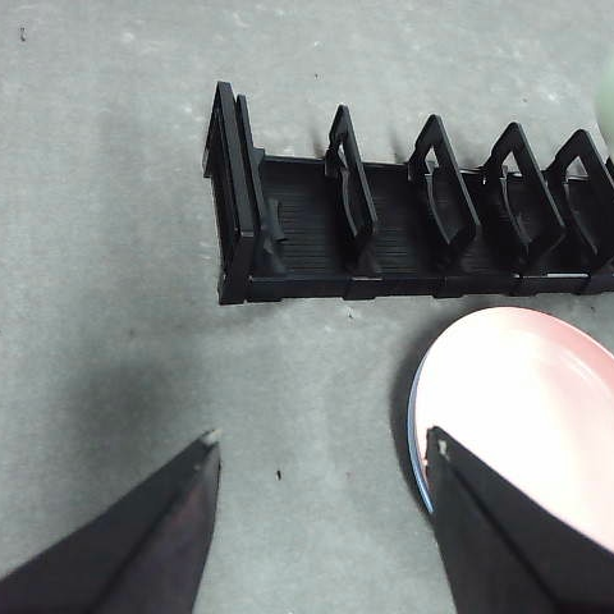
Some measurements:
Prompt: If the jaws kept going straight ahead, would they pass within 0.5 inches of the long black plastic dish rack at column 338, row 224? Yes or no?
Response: no

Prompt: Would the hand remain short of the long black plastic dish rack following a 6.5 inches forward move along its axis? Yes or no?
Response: yes

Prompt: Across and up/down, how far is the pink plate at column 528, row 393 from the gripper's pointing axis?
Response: right 5.7 inches / down 5.2 inches

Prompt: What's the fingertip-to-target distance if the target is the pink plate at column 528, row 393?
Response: 12.9 inches

